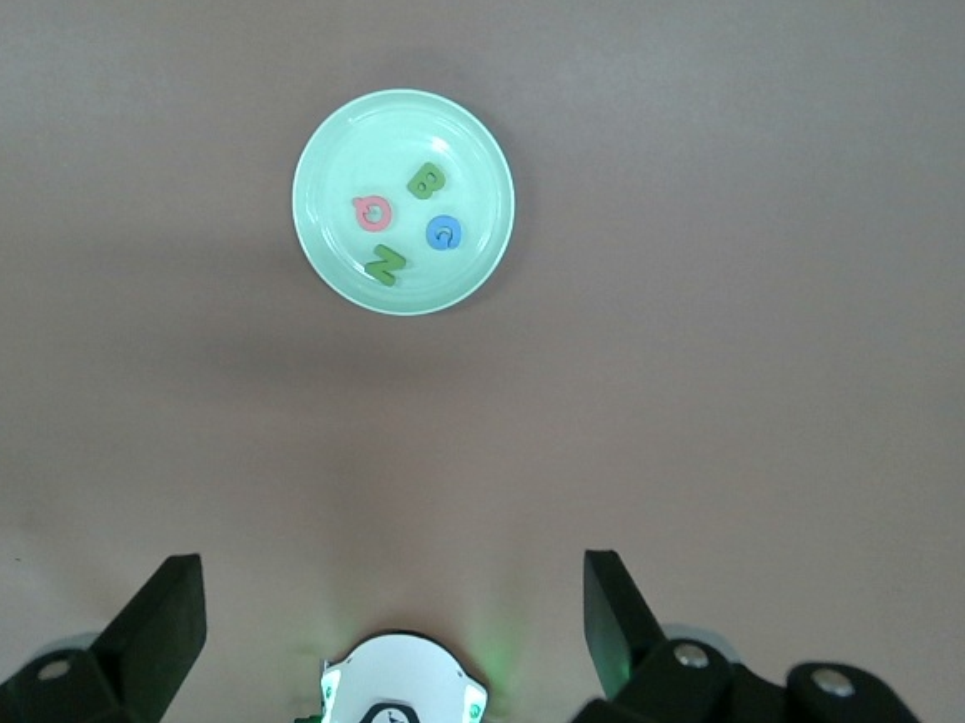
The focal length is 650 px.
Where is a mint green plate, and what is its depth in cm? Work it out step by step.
Position in the image: (401, 188)
Endpoints: (403, 90), (403, 314)
Size in the image = 314 - 90 = 224 px
Actual size ≈ 19.8 cm
Depth = focal length * actual size / size in the image = 650 * 19.8 / 224 = 57.5 cm
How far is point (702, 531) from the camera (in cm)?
65.1
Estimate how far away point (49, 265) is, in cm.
64.3
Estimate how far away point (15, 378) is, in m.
0.68
